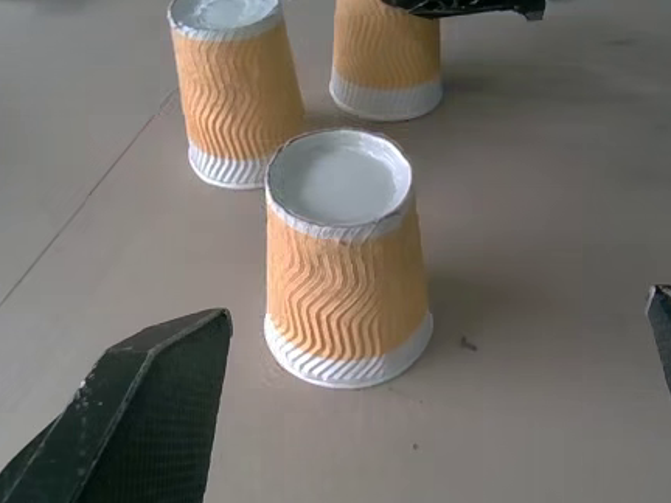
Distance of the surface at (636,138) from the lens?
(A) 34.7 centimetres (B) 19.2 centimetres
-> (A) 34.7 centimetres
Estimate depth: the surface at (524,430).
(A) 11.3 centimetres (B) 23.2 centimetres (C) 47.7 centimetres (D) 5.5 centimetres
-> (B) 23.2 centimetres
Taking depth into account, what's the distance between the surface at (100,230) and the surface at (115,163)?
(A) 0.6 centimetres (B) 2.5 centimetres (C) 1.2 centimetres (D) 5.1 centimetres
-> (D) 5.1 centimetres
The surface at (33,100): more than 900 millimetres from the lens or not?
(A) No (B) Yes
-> (A) No
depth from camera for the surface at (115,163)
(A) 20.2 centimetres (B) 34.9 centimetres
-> (B) 34.9 centimetres
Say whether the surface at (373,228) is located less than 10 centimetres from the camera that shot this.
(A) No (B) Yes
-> (A) No
